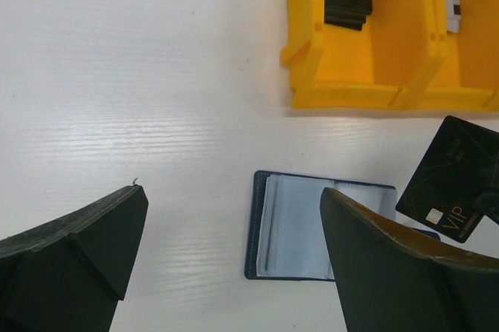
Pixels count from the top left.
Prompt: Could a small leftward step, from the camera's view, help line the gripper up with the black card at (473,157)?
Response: No

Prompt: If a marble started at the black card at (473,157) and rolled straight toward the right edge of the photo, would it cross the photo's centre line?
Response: No

